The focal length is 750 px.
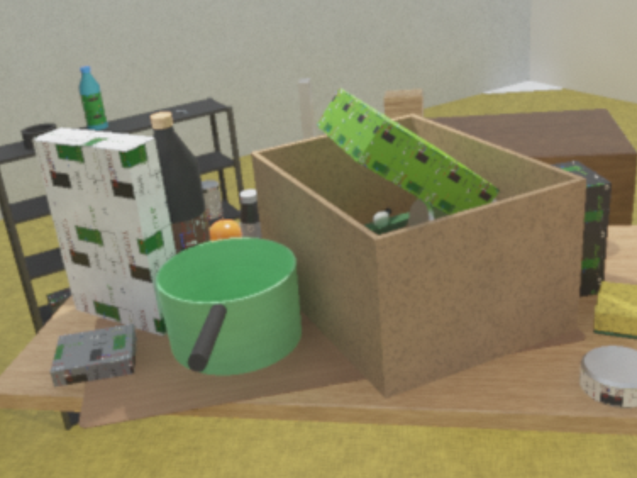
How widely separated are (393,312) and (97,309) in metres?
0.53

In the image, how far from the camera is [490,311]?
0.96 metres

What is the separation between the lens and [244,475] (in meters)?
2.07

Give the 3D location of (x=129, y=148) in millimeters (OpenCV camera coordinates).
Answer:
(-257, -124, 1000)

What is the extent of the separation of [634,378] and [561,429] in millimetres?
101

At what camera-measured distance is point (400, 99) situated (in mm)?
2817

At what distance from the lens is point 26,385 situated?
1.03m

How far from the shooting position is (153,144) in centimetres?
103.6

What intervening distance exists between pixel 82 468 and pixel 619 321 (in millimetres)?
1666

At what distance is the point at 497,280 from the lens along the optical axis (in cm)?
95.1

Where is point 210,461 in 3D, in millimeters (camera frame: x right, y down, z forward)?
(-310, 640, 2133)

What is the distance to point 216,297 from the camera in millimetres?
1171

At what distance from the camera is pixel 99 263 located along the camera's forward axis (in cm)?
112.9

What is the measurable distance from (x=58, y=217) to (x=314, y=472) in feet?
3.98

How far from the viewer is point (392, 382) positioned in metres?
0.94

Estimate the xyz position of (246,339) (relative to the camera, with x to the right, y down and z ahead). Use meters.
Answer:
(-0.097, 0.135, 0.993)
